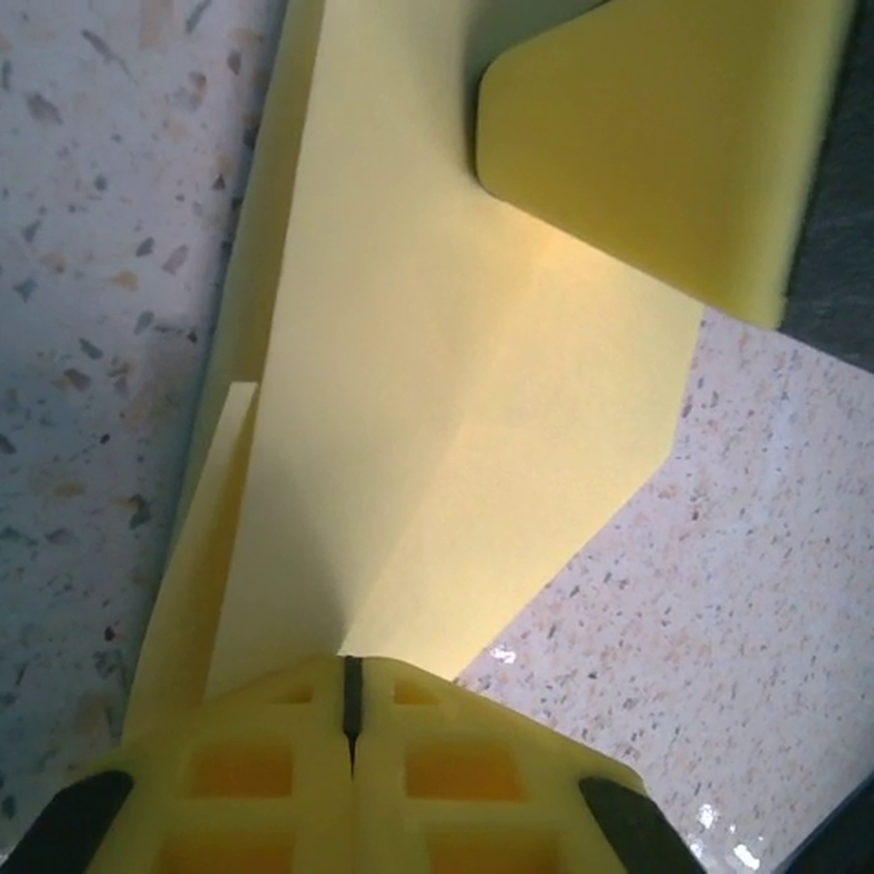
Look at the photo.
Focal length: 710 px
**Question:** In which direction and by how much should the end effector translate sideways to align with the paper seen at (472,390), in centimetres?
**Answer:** Right by 1.6 centimeters.

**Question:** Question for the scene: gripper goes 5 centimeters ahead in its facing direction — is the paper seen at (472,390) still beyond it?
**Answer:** Nope.

